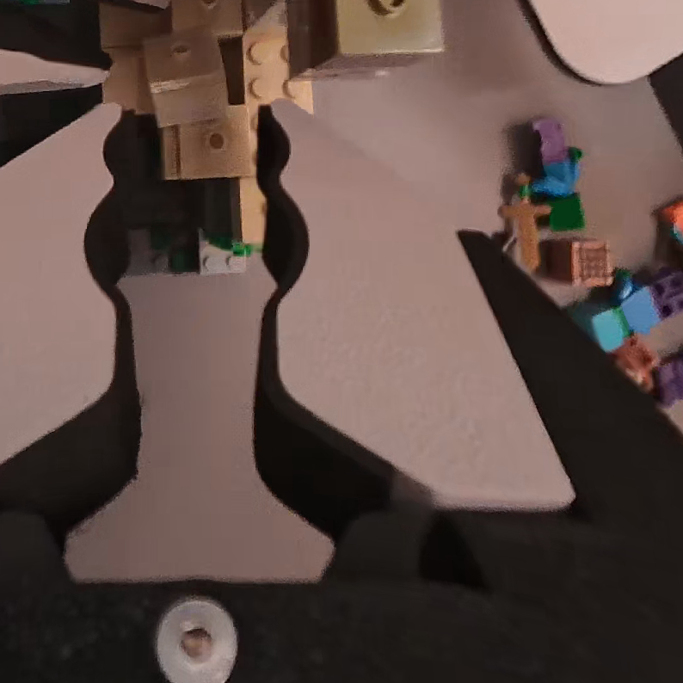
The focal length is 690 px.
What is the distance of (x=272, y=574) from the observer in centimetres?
28.3

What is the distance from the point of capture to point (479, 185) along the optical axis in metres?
0.280

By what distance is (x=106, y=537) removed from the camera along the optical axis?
0.847 ft

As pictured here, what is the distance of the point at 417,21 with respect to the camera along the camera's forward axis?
0.097 m

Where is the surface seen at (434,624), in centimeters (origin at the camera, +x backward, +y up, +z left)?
(-6.0, -1.9, -0.6)

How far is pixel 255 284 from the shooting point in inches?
10.13

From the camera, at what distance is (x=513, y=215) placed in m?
0.281

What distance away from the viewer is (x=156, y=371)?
252 millimetres

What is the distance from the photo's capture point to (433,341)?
0.085 meters

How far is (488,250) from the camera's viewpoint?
0.097 meters
